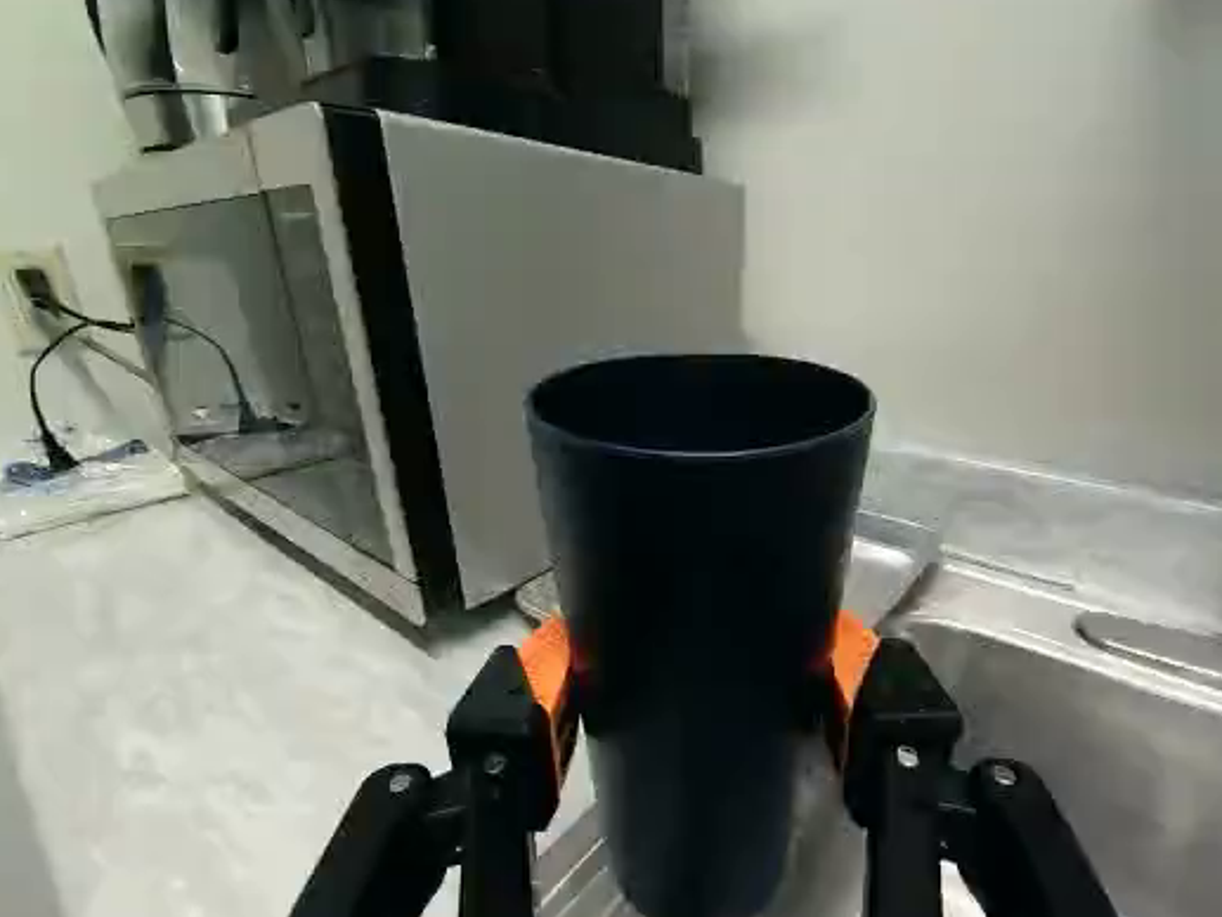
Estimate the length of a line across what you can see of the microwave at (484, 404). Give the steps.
Physical span ≈ 28.8 cm
Edge pixels: (389, 111), (538, 570)
Apparent span = sqrt((538 - 389)^2 + (570 - 111)^2) = 483 px
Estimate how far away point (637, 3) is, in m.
0.410
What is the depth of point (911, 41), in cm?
46.6
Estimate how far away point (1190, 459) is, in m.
0.448
